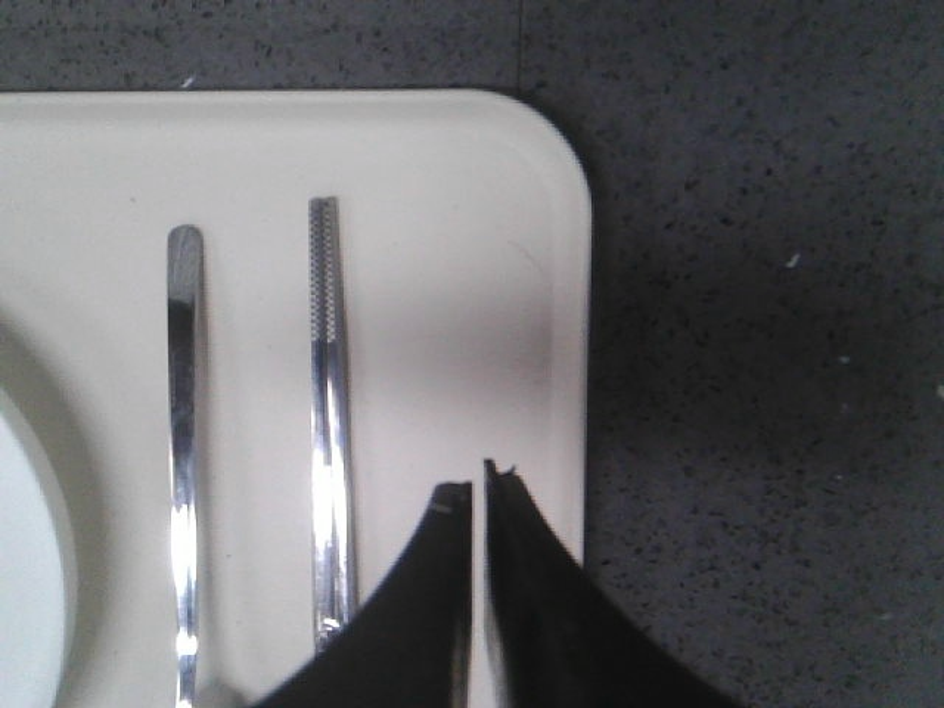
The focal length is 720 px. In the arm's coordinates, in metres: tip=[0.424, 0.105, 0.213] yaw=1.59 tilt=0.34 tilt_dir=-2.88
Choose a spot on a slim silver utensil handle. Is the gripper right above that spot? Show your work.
Slim silver utensil handle: at (332, 524)
Where the gripper would land: (510, 436)
Gap right in the picture: about -0.053 m
Gap up in the picture: about -0.026 m
Picture right, in the arm's axes = (cos(yaw), sin(yaw)) = (cos(1.59), sin(1.59)) = (-0.019, 1.000)
Picture up, in the arm's axes = (-sin(yaw), cos(yaw)) = (-1.000, -0.019)
Move = gap right * picture right + gap up * picture up = -0.053 * (-0.019, 1.000) + (-0.026) * (-1.000, -0.019) = (0.027, -0.053) m
New position = tip + move = (0.424, 0.105) + (0.027, -0.053) = (0.451, 0.052) m
Length of the move = sqrt(0.027^2 + (-0.053)^2) = 0.059 m
Lined up (within 0.02 m)? 0.059 >= 0.02, so no
